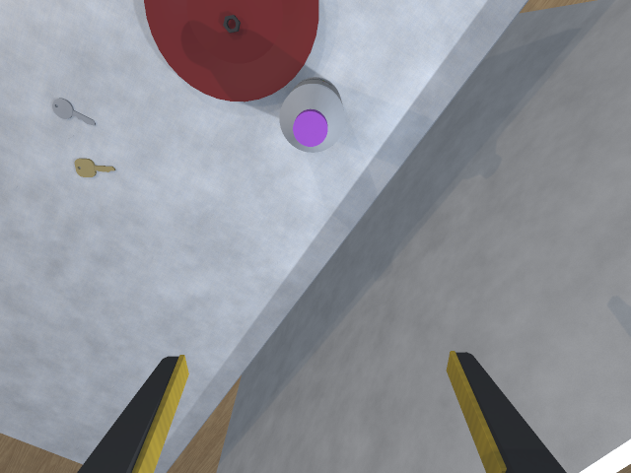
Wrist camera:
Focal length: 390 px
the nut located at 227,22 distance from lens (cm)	43
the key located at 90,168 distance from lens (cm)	52
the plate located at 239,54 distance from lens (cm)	45
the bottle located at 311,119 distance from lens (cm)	33
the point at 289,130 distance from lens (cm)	37
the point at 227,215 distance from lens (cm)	54
